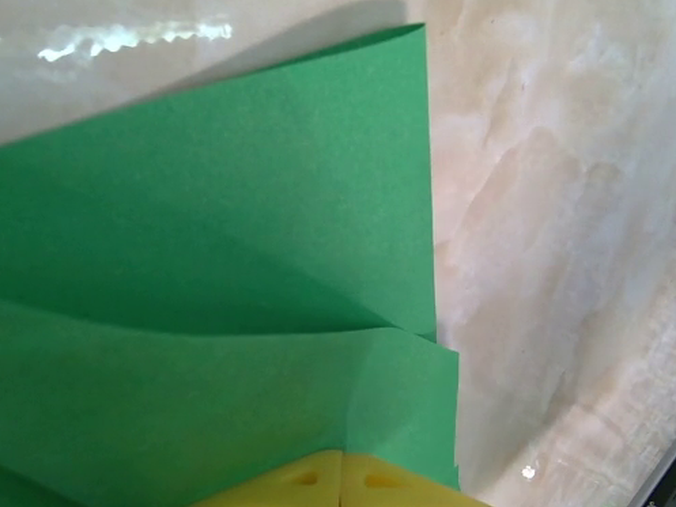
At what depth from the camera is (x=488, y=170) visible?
96mm

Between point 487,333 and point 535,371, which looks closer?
point 487,333

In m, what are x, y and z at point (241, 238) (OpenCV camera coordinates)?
(-0.011, -0.002, 0.063)

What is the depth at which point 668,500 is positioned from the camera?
35.0cm

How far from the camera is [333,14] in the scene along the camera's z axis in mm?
64

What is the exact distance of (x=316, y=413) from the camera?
0.081 metres

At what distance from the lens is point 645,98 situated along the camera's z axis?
0.134 m

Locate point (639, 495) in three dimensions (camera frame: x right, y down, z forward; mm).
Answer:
(192, 154, 329)

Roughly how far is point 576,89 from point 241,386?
8.8 cm

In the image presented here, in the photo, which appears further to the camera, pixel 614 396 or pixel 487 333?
pixel 614 396

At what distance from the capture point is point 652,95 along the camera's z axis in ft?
0.447

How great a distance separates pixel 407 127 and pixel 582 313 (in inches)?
4.04

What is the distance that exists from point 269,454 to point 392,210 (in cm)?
4.0

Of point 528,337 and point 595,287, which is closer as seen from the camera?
point 528,337

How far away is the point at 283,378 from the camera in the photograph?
74 millimetres

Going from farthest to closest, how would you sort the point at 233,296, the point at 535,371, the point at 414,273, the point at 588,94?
the point at 535,371
the point at 588,94
the point at 414,273
the point at 233,296

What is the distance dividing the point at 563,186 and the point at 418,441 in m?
0.064

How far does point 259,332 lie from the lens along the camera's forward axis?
2.74 inches

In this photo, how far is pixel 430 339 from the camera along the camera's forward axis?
0.098 m

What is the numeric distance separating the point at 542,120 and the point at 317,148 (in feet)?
0.187

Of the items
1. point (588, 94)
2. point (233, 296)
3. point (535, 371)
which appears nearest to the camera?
point (233, 296)

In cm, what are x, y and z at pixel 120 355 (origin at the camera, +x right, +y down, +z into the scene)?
(-2.4, 1.1, 5.7)

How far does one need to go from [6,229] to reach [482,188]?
0.075 m
